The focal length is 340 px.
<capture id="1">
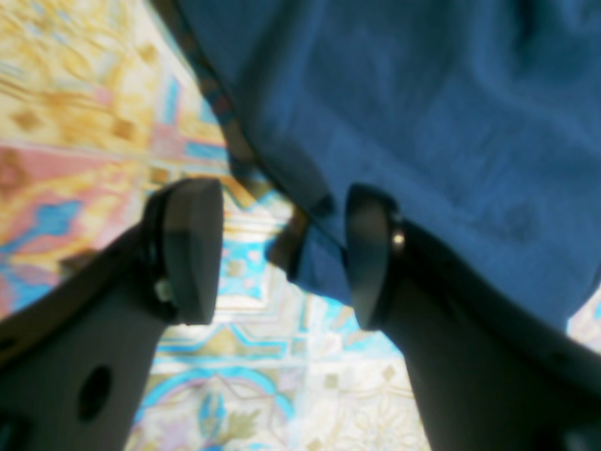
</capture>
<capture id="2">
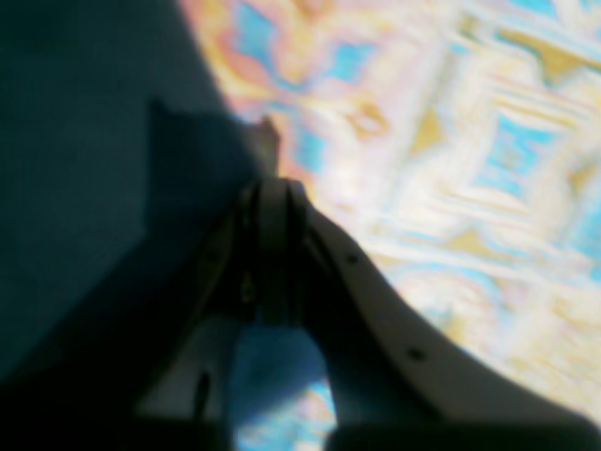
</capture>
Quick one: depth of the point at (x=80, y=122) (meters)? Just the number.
0.10

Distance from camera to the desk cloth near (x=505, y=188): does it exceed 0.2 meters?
No.

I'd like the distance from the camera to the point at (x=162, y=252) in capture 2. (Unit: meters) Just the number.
0.11

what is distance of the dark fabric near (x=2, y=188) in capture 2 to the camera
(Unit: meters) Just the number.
0.10

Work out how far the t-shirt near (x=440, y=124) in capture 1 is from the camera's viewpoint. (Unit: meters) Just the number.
0.18

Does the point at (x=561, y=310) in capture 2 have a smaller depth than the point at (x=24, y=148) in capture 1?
No.

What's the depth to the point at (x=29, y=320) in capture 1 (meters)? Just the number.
0.06

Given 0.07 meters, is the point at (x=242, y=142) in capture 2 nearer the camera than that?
No.

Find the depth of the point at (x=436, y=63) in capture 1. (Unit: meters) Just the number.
0.17

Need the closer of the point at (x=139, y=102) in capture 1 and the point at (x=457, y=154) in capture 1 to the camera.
point at (x=139, y=102) in capture 1

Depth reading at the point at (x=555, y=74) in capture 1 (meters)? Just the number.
0.21

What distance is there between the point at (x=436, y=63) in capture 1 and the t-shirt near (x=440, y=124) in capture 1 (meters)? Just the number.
0.03

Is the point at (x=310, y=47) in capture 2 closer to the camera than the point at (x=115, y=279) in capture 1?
No.

